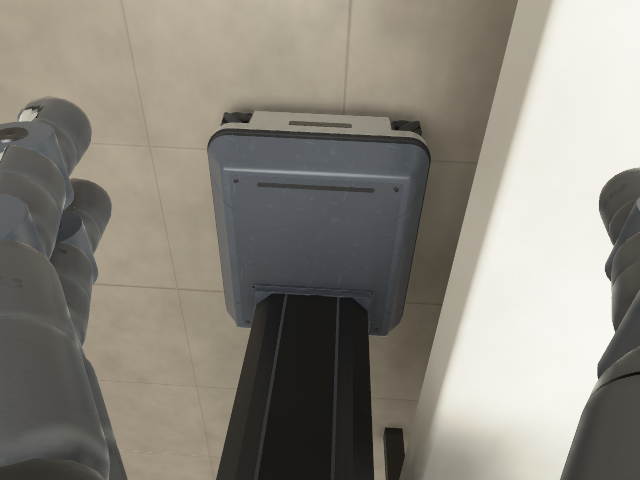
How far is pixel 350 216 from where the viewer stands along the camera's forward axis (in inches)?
40.48

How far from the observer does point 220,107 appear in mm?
1171

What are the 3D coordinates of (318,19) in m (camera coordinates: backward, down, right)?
(-1.042, -0.483, -0.003)

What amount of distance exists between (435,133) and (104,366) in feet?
4.778

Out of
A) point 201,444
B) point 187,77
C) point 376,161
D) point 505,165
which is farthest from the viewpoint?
point 201,444

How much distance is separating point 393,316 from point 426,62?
62.3cm

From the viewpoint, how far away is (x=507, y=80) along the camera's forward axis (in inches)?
17.91

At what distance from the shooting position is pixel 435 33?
3.430 ft

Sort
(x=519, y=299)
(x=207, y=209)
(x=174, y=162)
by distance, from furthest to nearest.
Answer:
(x=207, y=209) → (x=174, y=162) → (x=519, y=299)

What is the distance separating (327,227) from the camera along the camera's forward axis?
104.8 centimetres

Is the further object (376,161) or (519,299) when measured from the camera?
(376,161)

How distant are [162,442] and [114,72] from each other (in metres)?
1.603

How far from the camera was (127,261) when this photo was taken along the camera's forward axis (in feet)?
4.853

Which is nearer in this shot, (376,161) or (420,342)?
(376,161)

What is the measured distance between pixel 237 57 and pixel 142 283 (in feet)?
2.637

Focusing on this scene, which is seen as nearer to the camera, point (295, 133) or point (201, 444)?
point (295, 133)

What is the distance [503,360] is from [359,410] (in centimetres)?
39.0

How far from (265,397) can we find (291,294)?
0.959 feet

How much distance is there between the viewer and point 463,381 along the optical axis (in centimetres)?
62.2

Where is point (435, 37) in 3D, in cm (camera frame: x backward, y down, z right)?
(-105.0, -44.7, 25.5)

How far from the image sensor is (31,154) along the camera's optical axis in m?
0.093

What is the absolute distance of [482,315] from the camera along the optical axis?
1.809 feet

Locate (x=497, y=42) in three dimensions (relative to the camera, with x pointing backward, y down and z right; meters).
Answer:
(-1.049, -0.436, 0.392)
